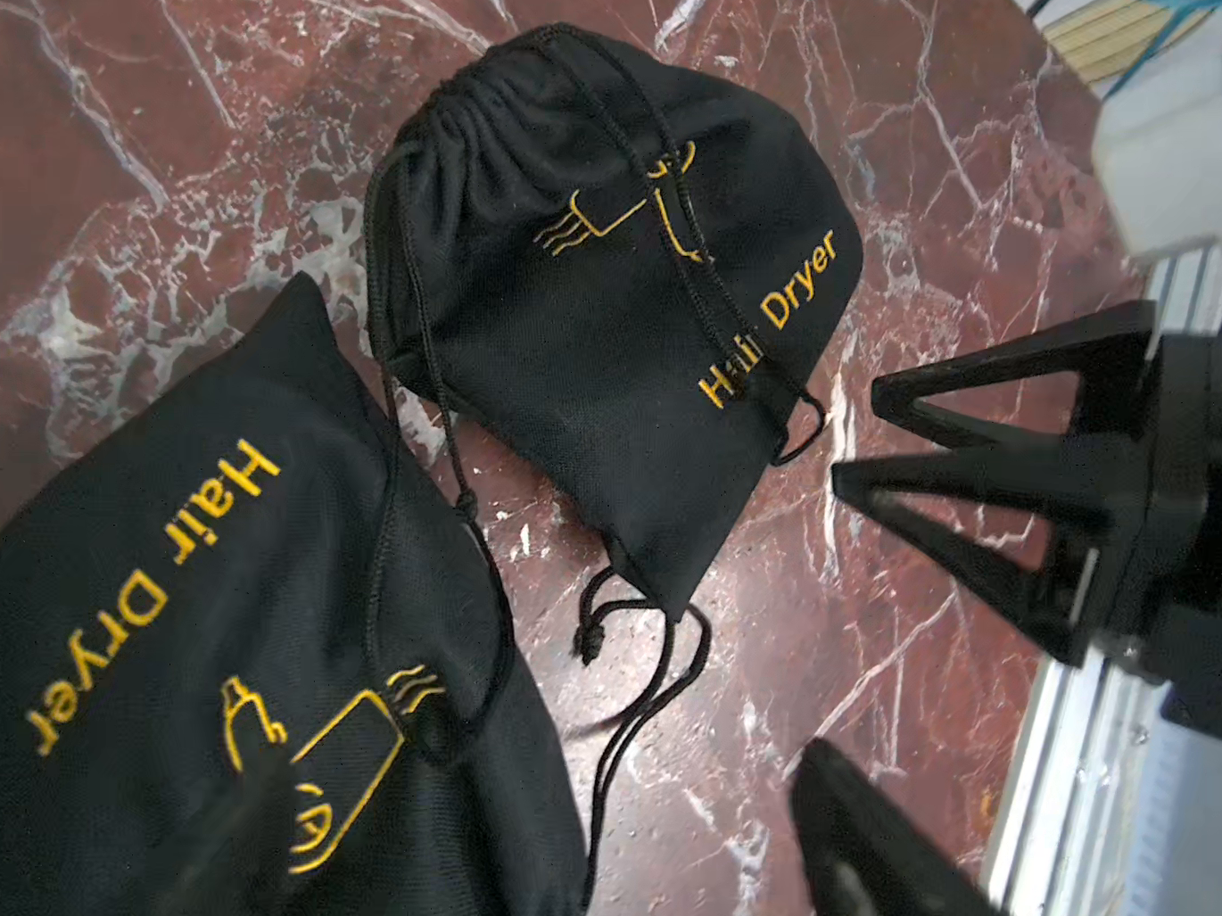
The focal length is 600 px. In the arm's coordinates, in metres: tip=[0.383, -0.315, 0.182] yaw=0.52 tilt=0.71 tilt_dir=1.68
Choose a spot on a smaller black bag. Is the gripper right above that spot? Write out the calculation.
Smaller black bag: at (238, 599)
Where the gripper would land: (448, 662)
Offset right in the image ~ -0.058 m
Offset up in the image ~ 0.018 m
Image right, in the arm's axes = (cos(yaw), sin(yaw)) = (cos(0.52), sin(0.52)) = (0.868, 0.497)
Image up, in the arm's axes = (-sin(yaw), cos(yaw)) = (-0.497, 0.868)
Move = offset right * image right + offset up * image up = -0.058 * (0.868, 0.497) + 0.018 * (-0.497, 0.868) = (-0.059, -0.013) m
New position = tip + move = (0.383, -0.315) + (-0.059, -0.013) = (0.324, -0.328) m
Distance to move = sqrt((-0.059)**2 + (-0.013)**2) = 0.060 m
Lined up (within 0.02 m)? 0.060 >= 0.02, so no
